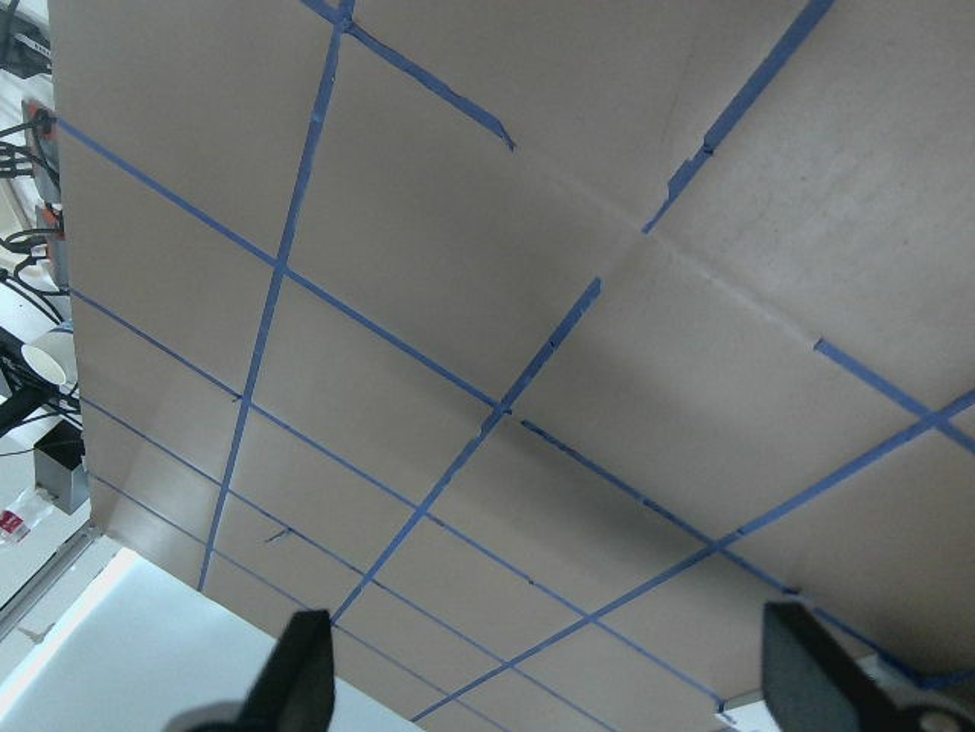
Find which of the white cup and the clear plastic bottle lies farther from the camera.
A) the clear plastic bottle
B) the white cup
A

